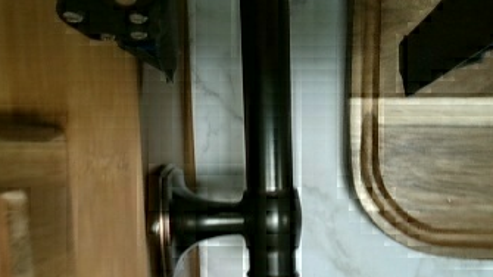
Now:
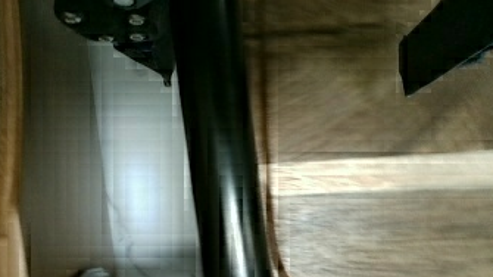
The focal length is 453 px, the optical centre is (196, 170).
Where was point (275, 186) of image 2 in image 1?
[382, 116]
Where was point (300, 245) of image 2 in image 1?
[398, 164]
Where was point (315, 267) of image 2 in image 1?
[408, 182]
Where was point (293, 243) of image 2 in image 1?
[392, 163]
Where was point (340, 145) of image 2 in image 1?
[438, 86]
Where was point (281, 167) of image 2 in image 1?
[387, 101]
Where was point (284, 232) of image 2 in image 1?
[386, 153]
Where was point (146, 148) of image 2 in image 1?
hidden
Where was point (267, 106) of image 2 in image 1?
[380, 51]
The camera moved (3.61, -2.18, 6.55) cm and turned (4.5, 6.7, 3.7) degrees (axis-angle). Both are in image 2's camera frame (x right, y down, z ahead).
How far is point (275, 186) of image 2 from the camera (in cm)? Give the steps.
In image 1: (382, 116)
Lens distortion: small
Without the rotation = (382, 116) rotated by (-4.5, -6.7, -3.7) degrees = (319, 144)
Shift in x = 319 − 275 = 44 px
Pixels from centre = 319 − 196 = 123 px
Depth = (focal length × move right − pixels from centre × move ahead) / shift = (453 × 3.61 − 123 × 6.55) / 44 = (1635.33 − 805.65) / 44 = 829.68 / 44 = 18.9 cm
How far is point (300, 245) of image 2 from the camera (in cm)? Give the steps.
In image 1: (398, 164)
Lens distortion: small
Without the rotation = (398, 164) rotated by (-4.5, -6.7, -3.7) degrees = (338, 188)
Shift in y = 188 − 245 = -57 px
Pixels from centre = 188 − 170 = 18 px
Depth = (focal length × move down − pixels from centre × move ahead) / shift = (453 × (-2.18) − 18 × 6.55) / (-57) = (-987.54 − 117.9) / (-57) = -1105.44 / (-57) = 19.4 cm
